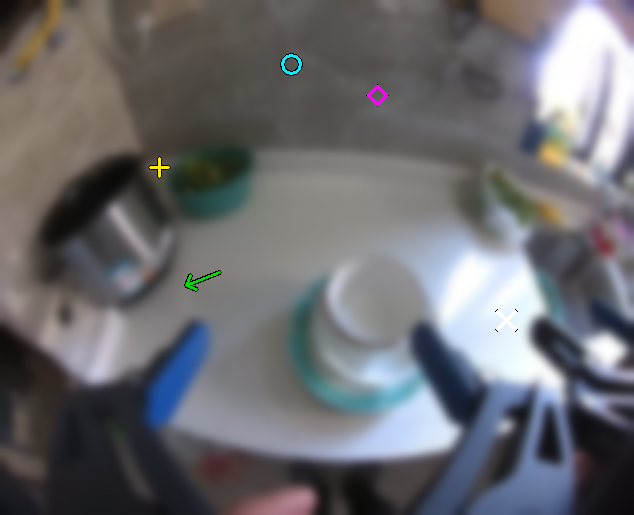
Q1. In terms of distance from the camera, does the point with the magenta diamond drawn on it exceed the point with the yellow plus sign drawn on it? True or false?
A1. false

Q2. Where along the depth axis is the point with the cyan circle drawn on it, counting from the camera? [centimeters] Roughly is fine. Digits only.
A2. 38

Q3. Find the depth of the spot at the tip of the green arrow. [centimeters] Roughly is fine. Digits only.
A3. 37

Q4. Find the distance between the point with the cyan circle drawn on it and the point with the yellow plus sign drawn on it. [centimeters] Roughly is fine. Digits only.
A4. 42

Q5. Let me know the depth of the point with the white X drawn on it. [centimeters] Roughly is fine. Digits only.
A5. 31

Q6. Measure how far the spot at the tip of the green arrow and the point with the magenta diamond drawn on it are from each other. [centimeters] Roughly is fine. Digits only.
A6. 52

